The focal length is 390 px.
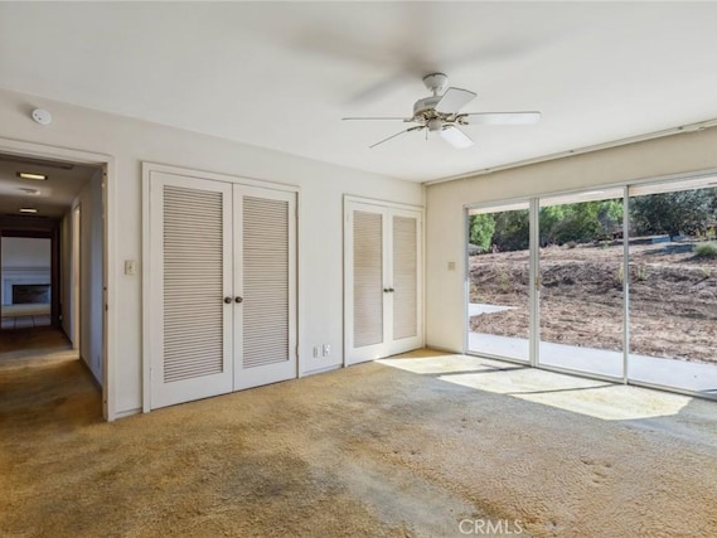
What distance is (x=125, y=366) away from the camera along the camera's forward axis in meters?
3.28

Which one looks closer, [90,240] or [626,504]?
[626,504]

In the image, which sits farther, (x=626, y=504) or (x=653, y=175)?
(x=653, y=175)

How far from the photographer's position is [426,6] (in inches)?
76.2

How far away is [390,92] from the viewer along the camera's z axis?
2.85 meters

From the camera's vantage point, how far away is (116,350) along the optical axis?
3.25 metres

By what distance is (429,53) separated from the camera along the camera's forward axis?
234 centimetres

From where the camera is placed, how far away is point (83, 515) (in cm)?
199

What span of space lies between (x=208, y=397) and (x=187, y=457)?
3.84ft

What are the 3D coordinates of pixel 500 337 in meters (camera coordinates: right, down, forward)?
(1.92, 0.92, 5.21)

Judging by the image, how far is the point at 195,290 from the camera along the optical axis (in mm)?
3640

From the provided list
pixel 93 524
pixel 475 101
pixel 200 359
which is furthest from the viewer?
pixel 200 359

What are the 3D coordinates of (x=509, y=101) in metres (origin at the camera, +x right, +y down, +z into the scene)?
(1.18, -1.30, 3.01)

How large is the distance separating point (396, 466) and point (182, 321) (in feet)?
7.50

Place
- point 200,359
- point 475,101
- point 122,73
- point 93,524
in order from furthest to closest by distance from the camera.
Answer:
point 200,359, point 475,101, point 122,73, point 93,524

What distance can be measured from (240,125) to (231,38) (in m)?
1.33

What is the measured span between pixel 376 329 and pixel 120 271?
121 inches

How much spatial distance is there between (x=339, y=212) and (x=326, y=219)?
22 cm

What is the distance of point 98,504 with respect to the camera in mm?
2084

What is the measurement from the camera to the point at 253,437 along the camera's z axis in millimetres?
2878

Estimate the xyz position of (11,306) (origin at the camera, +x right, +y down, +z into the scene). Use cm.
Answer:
(-1062, 116, 1201)

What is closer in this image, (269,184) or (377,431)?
(377,431)

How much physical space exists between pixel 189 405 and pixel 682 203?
5.08 meters
